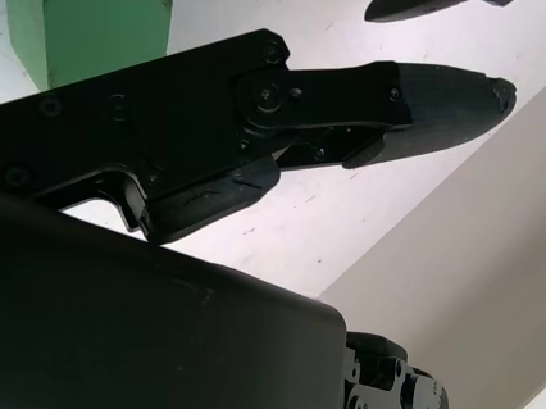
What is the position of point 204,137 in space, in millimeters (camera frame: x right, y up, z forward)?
(-12, 11, 87)

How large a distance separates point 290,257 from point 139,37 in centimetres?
36.7

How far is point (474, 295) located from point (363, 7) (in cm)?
70.4

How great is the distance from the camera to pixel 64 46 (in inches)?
7.18

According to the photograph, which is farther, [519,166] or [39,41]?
[519,166]

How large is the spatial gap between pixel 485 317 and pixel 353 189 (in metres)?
0.515

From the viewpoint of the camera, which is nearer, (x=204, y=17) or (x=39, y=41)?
(x=39, y=41)

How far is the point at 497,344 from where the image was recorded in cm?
84.6

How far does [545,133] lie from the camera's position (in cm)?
80.5

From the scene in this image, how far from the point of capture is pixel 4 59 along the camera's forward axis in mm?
225

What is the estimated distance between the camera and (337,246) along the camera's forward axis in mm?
595

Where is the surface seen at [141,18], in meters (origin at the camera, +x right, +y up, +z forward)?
(-0.050, 0.071, 0.192)

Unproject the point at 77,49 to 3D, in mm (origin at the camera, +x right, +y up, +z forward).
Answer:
(-71, 57, 186)

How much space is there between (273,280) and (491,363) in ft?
1.630

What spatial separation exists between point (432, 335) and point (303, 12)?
0.740m

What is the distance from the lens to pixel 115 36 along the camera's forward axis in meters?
0.192

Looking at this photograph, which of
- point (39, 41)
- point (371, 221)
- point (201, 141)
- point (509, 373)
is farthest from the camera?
point (509, 373)

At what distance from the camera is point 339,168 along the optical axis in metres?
0.468

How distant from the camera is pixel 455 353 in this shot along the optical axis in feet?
2.837

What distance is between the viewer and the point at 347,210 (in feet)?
1.781

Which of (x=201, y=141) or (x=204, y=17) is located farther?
(x=204, y=17)

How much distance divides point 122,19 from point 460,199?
0.706 meters

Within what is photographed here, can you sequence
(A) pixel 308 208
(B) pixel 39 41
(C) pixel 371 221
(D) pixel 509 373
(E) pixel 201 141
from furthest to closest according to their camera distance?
(D) pixel 509 373 > (C) pixel 371 221 > (A) pixel 308 208 > (B) pixel 39 41 > (E) pixel 201 141
